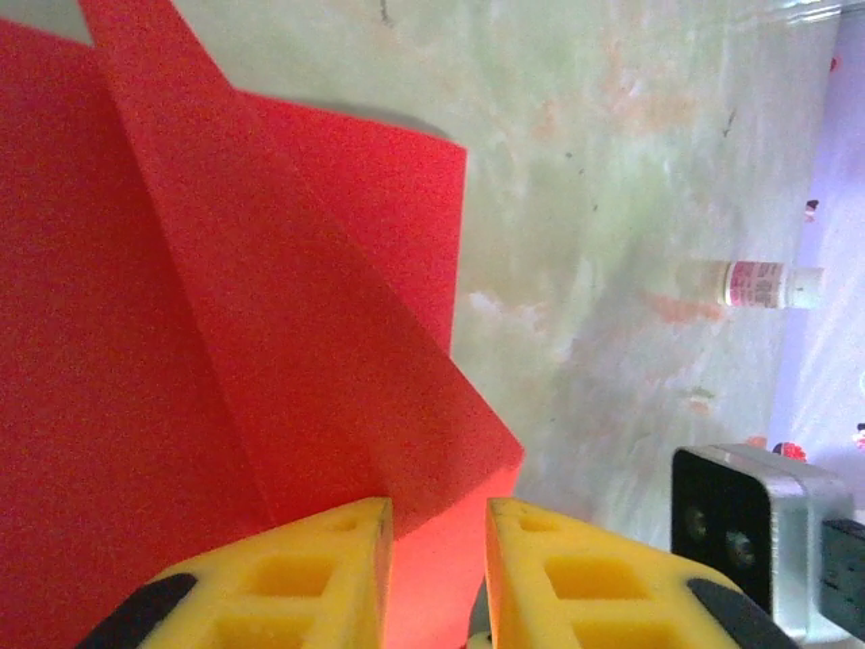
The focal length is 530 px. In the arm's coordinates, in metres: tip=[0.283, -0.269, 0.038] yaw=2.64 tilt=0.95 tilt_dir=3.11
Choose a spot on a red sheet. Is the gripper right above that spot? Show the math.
Red sheet: at (233, 384)
Going straight down, the gripper lands at: (411, 480)
Gap right in the image ≈ -0.027 m
Gap up in the image ≈ 0.022 m
Image right, in the arm's axes = (cos(yaw), sin(yaw)) = (cos(2.64), sin(2.64)) = (-0.877, 0.481)
Image up, in the arm's axes = (-sin(yaw), cos(yaw)) = (-0.481, -0.877)
Move = gap right × image right + gap up × image up = -0.027 × (-0.877, 0.481) + 0.022 × (-0.481, -0.877) = (0.013, -0.032) m
Goal = tip + move = (0.283, -0.269) + (0.013, -0.032) = (0.296, -0.301) m
Length of the move = √(0.013² + (-0.032)²) = 0.035 m
Lined up (within 0.02 m)? 0.035 ≥ 0.02, so no
